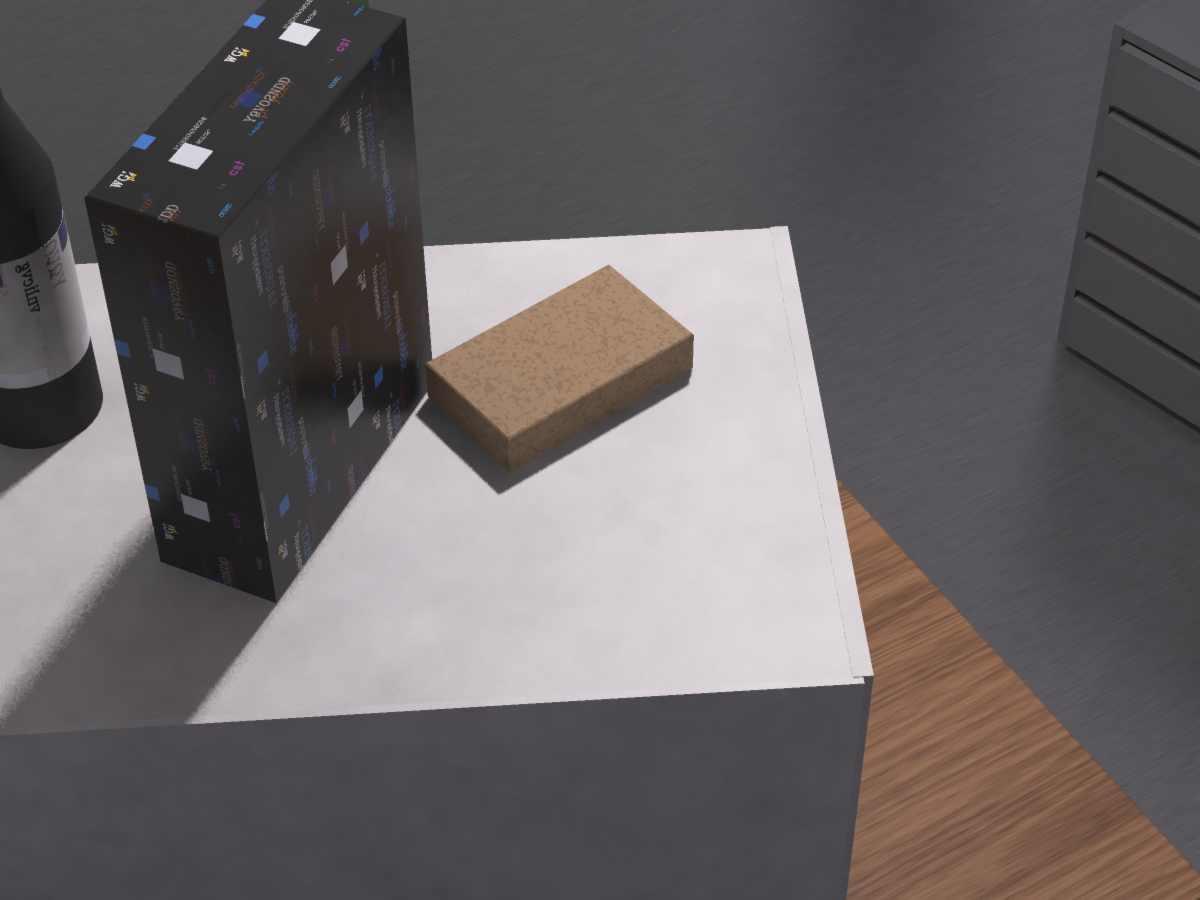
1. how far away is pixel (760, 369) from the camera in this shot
Close to 1.16 metres.
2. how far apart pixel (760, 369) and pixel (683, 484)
They're about 0.08 metres apart.
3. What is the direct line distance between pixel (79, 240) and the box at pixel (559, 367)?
Roughly 1.93 metres in a straight line.
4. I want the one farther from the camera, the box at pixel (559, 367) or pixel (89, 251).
Looks like pixel (89, 251).
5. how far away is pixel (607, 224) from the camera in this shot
Approximately 2.95 metres.
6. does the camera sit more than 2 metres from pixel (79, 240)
Yes.
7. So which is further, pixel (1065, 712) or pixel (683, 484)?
Farther: pixel (1065, 712)
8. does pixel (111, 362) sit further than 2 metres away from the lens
No.
